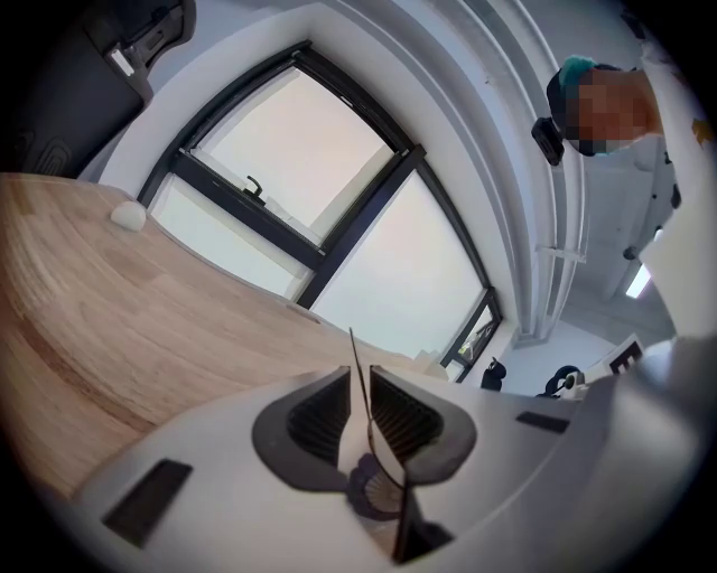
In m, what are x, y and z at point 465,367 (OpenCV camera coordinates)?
(1.489, 1.157, 2.012)

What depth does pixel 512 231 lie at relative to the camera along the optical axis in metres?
1.020

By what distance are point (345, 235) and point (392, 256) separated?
1.226 ft

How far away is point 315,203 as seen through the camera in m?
0.735

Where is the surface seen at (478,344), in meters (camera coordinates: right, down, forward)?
(1.700, 0.837, 2.045)

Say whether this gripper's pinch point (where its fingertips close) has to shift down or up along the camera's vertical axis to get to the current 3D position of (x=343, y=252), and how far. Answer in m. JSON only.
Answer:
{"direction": "up", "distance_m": 0.206}

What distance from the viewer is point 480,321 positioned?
1.894 meters

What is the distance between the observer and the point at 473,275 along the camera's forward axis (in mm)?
1455

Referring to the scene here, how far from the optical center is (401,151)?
2.457 feet

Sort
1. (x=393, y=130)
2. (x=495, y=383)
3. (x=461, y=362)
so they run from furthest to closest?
(x=461, y=362)
(x=495, y=383)
(x=393, y=130)

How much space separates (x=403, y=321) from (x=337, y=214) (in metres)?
0.869

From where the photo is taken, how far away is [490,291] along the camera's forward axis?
5.136ft

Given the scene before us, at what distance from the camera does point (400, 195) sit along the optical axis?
0.903 m

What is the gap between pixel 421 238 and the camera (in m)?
1.059

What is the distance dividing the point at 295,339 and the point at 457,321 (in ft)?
5.601

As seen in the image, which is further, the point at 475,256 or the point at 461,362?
the point at 461,362

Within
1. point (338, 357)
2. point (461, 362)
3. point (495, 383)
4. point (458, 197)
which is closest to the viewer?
point (338, 357)

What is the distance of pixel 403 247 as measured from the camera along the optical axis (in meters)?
1.019

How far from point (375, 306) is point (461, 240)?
88.6 cm

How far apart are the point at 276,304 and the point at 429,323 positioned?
1.286m

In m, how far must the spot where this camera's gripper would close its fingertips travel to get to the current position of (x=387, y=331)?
1.115

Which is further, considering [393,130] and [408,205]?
[408,205]

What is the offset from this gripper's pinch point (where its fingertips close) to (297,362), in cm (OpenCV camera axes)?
(-10.9, 7.2, 14.4)

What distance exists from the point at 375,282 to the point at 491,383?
1.509 meters

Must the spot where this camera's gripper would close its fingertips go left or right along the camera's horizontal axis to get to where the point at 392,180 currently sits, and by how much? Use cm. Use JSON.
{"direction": "right", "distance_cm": 15.8}

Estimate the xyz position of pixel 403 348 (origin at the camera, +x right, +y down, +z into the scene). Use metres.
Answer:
(0.365, 0.520, 1.317)

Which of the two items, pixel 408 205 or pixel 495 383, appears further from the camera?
pixel 495 383
